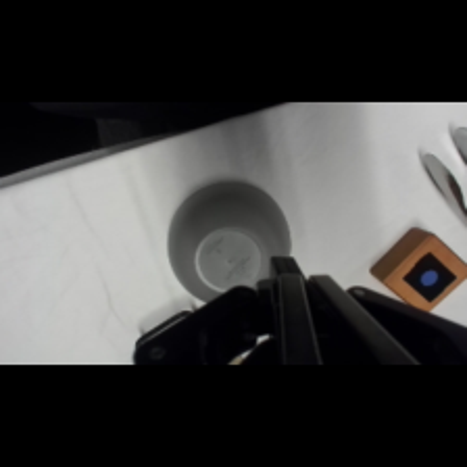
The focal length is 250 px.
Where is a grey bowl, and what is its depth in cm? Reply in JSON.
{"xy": [228, 244], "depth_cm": 29.5}
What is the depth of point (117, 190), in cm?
33.7
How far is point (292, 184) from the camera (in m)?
0.342
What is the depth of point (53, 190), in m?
0.335
